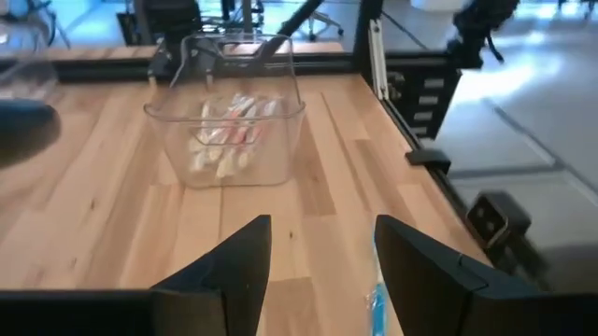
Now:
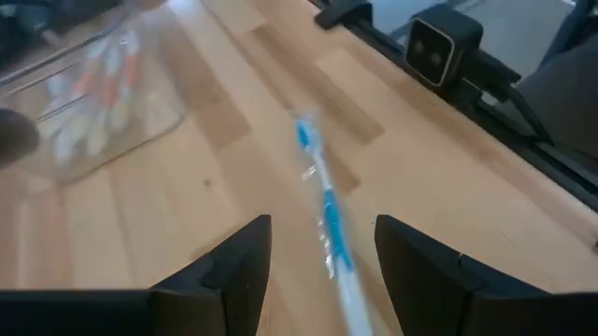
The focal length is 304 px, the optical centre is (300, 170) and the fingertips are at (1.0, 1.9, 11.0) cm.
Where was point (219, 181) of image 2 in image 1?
[300, 238]
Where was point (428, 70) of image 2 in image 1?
[482, 231]
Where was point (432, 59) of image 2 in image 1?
[487, 225]
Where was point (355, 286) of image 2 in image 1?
out of view
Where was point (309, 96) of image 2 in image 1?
[386, 208]
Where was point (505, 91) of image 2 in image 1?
[534, 271]
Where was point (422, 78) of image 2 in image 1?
[476, 234]
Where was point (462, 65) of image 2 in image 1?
[509, 240]
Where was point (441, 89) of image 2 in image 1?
[489, 250]
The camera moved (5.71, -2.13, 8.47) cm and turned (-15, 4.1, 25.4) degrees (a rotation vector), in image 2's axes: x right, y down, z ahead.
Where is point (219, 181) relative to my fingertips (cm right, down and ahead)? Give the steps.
Same point in image 1: (300, 238)
Lens distortion: small
Corrected for the turn = (300, 238) rotated by (15, -4.1, -25.4) degrees = (290, 158)
Shift in x = 290 - 219 = 71 px
Pixels from centre = 290 - 300 = -10 px
Depth = (focal length * move right - pixels from centre * move ahead) / shift = (304 * 5.71 - (-10) * 8.47) / 71 = (1735.84 - (-84.7)) / 71 = 1820.54 / 71 = 25.6 cm
Right of the camera = (x - centre x) * depth / focal length = (219 - 300) * 25.6 / 304 = -6.8 cm
Down from the camera = (y - centre y) * depth / focal length = (181 - 170) * 25.6 / 304 = 0.9 cm
Offset = (right, down, depth) - fingertips = (-6.8, 0.9, 25.6) - (1.0, 1.9, 11.0) = (-7.8, -1.0, 14.6) cm
Is that point where the fingertips would close? no
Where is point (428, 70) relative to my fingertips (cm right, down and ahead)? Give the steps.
Same point in image 1: (482, 231)
Lens distortion: small, but there's too little parallax to triangulate reliably
Estimated depth ≈ 23.9 cm
Right of the camera = (x - centre x) * depth / focal length = (428 - 300) * 23.9 / 304 = 10.1 cm
Down from the camera = (y - centre y) * depth / focal length = (70 - 170) * 23.9 / 304 = -7.9 cm
Offset = (right, down, depth) - fingertips = (10.1, -7.9, 23.9) - (1.0, 1.9, 11.0) = (9.1, -9.8, 12.9) cm
Is that point where the fingertips would close? no
